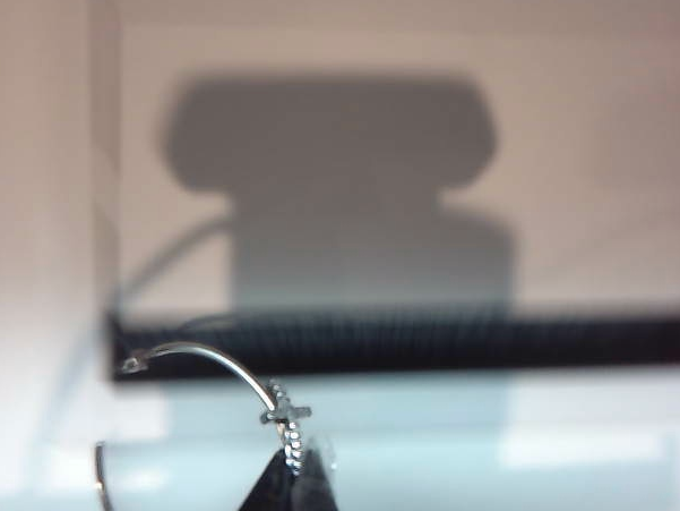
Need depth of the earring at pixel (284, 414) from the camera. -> Somewhere near 135 millimeters.
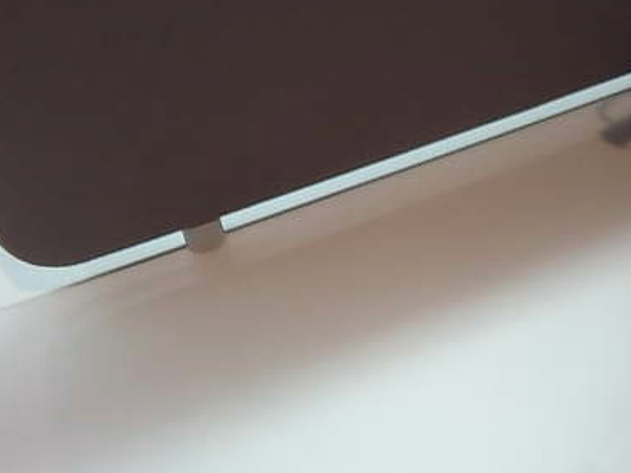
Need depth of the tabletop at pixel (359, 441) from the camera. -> Somewhere near 357 millimeters.
